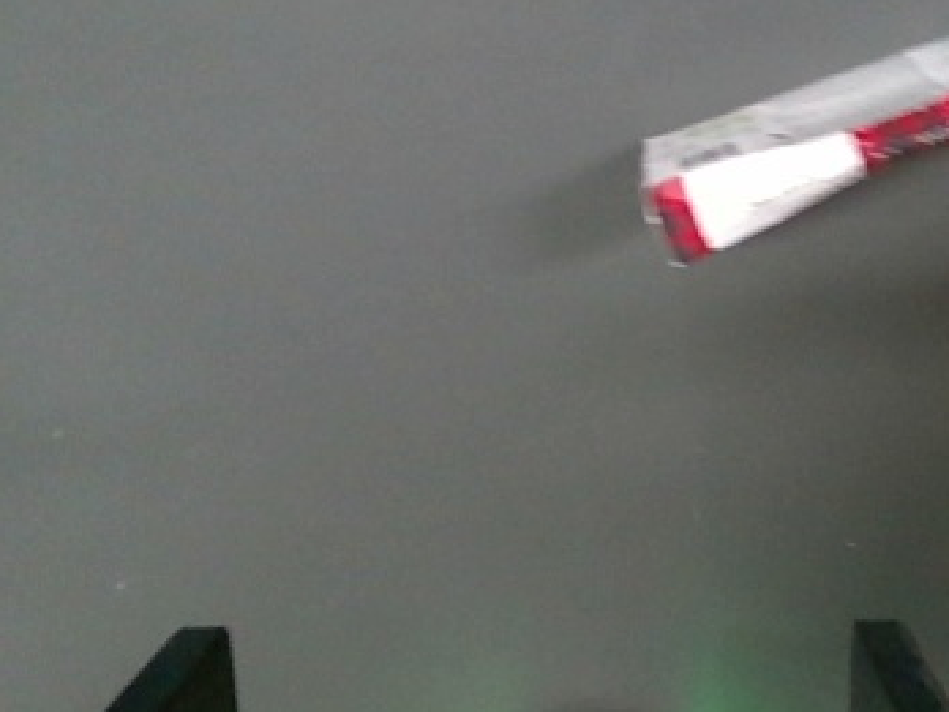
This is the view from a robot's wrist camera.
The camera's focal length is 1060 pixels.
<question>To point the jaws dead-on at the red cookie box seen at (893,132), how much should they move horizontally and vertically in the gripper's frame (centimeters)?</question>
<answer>right: 13.1 cm, up: 7.3 cm</answer>
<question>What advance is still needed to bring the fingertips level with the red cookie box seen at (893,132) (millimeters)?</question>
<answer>~297 mm</answer>
